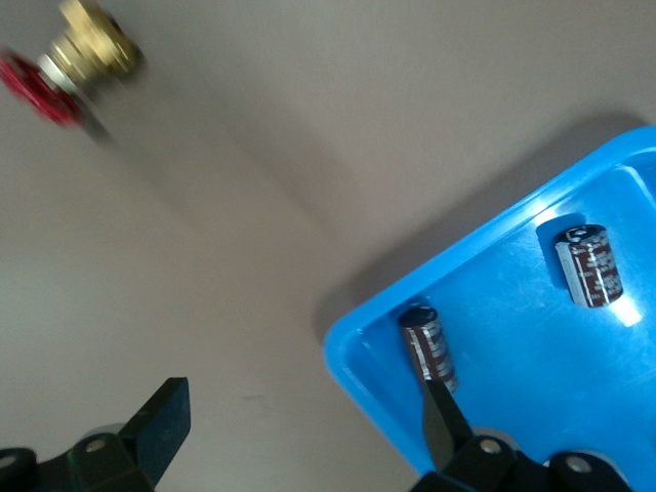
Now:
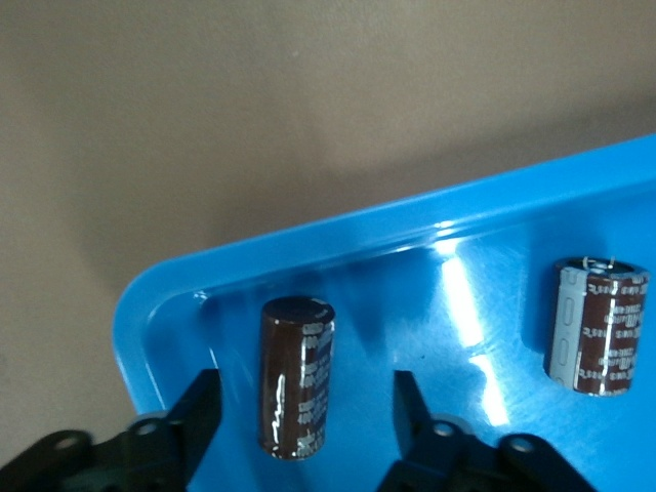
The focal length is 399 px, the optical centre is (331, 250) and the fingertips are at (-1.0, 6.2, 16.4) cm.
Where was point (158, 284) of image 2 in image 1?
[338, 332]
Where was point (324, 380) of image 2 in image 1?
[445, 349]
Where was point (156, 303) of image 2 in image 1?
[340, 342]
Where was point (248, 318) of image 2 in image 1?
[390, 331]
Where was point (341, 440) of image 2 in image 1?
[468, 378]
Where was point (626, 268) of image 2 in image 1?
[593, 230]
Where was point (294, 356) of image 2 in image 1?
[424, 343]
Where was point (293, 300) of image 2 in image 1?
[411, 312]
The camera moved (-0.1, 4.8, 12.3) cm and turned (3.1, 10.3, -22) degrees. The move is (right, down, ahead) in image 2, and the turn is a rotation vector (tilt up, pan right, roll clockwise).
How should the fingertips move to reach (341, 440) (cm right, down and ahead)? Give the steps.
Same point in image 1: (468, 378)
Lens distortion: small, but the shift is too small to rely on once the turn is undone
Depth ≈ 18.9 cm
Right of the camera = (x - centre x) · depth / focal length = (341 - 331) · 18.9 / 399 = 0.5 cm
Down from the camera = (y - centre y) · depth / focal length = (440 - 250) · 18.9 / 399 = 9.0 cm
From the fingertips = (right, down, depth) - fingertips = (0.5, 9.0, 18.9) - (-1.0, 6.2, 16.4) = (1.5, 2.8, 2.5) cm
Between the fingers? no
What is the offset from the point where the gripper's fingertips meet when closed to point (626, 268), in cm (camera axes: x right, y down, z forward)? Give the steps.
Same point in image 1: (593, 230)
Lens distortion: small
Corrected for the turn = (593, 230) rotated by (-3.1, -10.3, 22) degrees = (489, 330)
Parallax in x = 489 - 626 = -137 px
Pixels from centre = 489 - 331 = 158 px
Depth = (focal length · move right - pixels from centre · move ahead) / parallax = (399 · (-0.1) - 158 · 12.3) / (-137) = (-39.9 - 1943.4) / (-137) = -1983.3 / (-137) = 14.5 cm
Right of the camera ≈ 10.9 cm
Down from the camera ≈ 0.7 cm
From the fingertips = (right, down, depth) - fingertips = (10.9, 0.7, 14.5) - (-1.0, 6.2, 16.4) = (11.9, -5.5, -1.9) cm
Between the fingers? no
